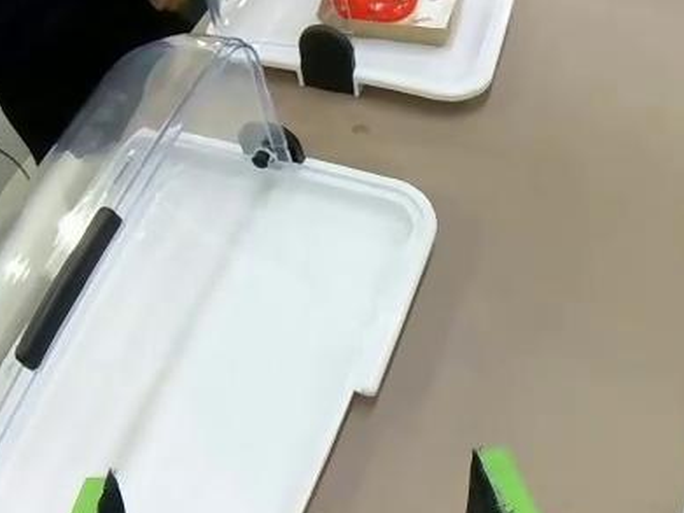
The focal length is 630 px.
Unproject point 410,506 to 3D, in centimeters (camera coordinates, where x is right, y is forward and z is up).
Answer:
(5.0, 41.9, -17.4)

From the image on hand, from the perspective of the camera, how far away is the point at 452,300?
0.496 m

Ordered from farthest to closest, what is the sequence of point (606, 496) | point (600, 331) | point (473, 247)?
point (473, 247) → point (600, 331) → point (606, 496)

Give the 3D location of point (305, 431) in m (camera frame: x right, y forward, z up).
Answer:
(-0.025, 0.446, -0.127)

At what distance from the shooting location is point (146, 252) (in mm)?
536

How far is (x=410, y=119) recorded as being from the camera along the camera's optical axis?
1.937ft

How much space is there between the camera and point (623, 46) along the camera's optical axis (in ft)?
2.060

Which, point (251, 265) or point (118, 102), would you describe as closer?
point (118, 102)

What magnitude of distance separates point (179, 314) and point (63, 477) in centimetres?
16.2

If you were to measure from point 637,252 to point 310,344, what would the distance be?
11.35 inches

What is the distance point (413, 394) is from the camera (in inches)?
18.12

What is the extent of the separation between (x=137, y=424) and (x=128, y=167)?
21.2cm

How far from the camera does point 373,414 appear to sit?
455 millimetres

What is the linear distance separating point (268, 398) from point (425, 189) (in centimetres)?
22.6

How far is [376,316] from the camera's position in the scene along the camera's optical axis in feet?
1.539

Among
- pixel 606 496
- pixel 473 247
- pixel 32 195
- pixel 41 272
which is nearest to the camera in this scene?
pixel 41 272

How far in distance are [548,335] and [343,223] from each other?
19.1cm

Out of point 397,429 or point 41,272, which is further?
point 397,429

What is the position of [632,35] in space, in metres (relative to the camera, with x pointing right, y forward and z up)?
(0.331, 0.636, 0.248)

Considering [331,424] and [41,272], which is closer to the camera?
[41,272]

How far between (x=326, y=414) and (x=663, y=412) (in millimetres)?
262

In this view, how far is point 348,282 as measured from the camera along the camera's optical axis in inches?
19.86

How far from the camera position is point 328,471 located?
0.435m
